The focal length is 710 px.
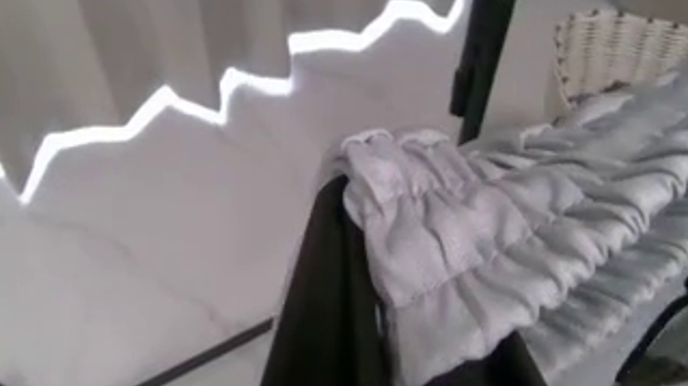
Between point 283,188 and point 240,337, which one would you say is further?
point 283,188

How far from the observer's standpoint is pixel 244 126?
1462 millimetres

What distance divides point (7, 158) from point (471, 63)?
3.014 ft

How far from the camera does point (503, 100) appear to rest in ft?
5.012

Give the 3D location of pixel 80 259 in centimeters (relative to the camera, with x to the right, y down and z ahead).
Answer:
(-47.7, 12.2, 125.2)

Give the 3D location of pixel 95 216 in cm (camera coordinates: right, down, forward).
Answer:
(-47.0, 4.5, 131.2)

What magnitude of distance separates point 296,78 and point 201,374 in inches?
27.59

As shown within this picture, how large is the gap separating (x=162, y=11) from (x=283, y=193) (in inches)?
16.01

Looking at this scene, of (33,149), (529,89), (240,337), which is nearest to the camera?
(240,337)

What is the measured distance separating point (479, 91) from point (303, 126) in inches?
27.11

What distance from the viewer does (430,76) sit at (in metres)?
1.569

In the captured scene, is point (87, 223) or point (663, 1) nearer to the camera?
point (87, 223)

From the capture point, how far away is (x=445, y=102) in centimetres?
151.8

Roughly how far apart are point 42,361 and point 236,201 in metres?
0.449

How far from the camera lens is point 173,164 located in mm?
1395

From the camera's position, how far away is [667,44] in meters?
1.010

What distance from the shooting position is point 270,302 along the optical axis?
3.926 ft

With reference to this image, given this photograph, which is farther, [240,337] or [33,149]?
[33,149]

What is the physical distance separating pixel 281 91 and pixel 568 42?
2.225ft

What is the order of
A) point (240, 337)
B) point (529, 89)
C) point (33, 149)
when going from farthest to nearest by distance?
point (529, 89) > point (33, 149) > point (240, 337)

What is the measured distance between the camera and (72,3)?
117.2 centimetres

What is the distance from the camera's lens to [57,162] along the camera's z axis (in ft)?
4.534

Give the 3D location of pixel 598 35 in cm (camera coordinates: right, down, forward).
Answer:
(37.4, -23.0, 103.5)
